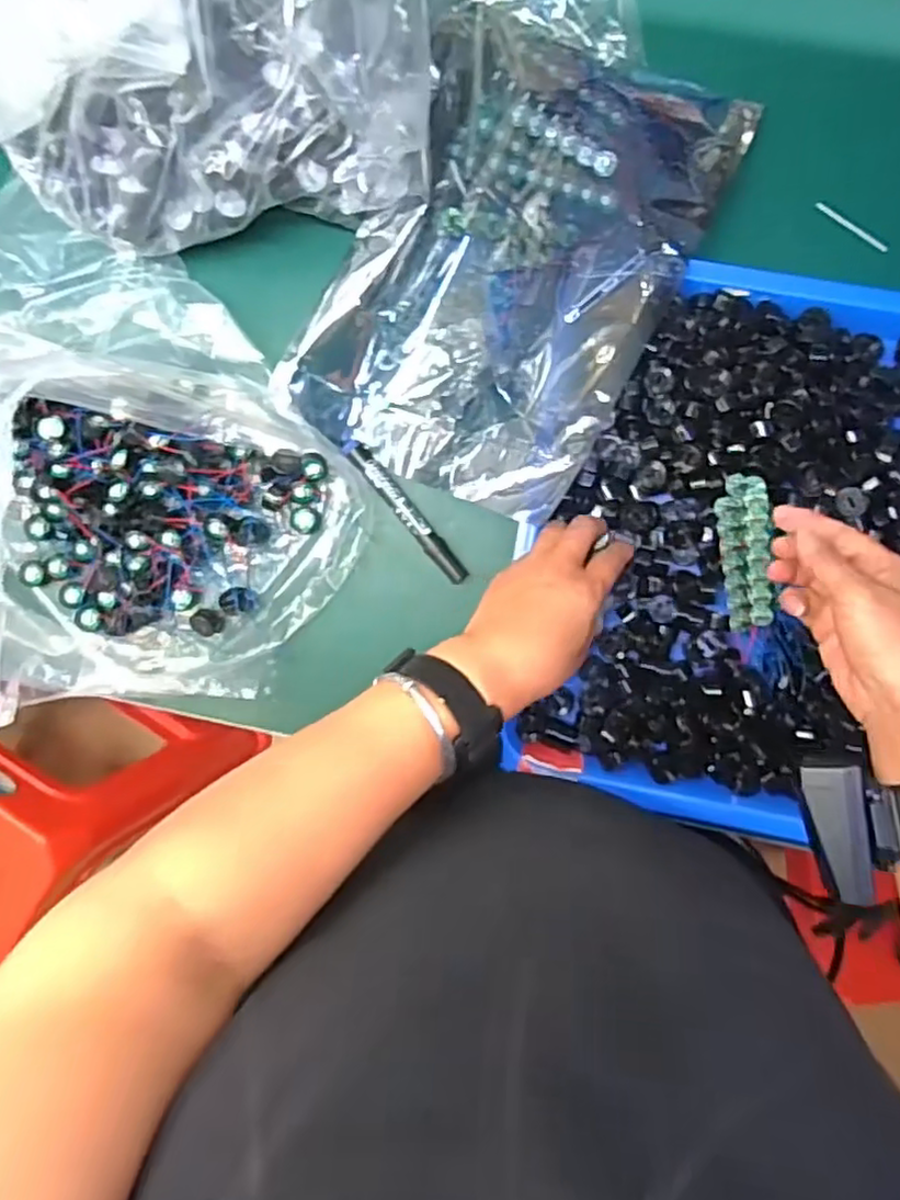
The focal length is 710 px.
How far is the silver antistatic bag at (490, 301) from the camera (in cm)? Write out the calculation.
Opposite edges: (602, 62), (401, 478)
Actual size ≈ 31.9 cm
Size in the image = √((602 − 401)² + (478 − 62)²) = 462 px
Depth = focal length × actual size ÷ size in the image = 710 × 31.9 ÷ 462 = 49.0 cm
